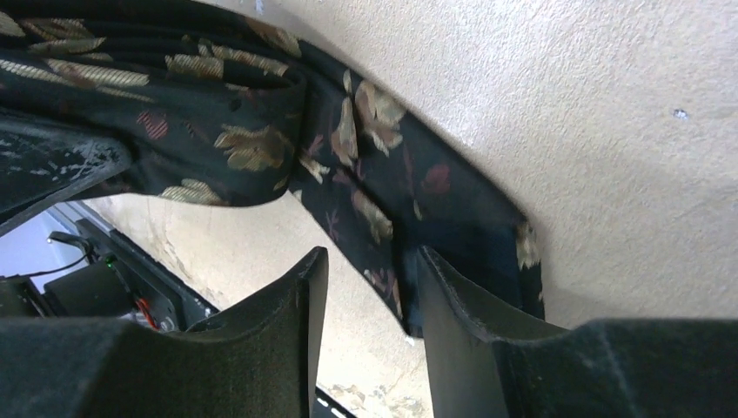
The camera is 118 mm above the table.
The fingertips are 18 mm off the table.
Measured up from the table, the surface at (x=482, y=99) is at 0 mm.
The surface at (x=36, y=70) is 82 mm above the table.
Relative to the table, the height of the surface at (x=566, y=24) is 0 mm.
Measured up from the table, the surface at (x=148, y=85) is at 59 mm.
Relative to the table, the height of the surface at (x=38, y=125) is 85 mm.
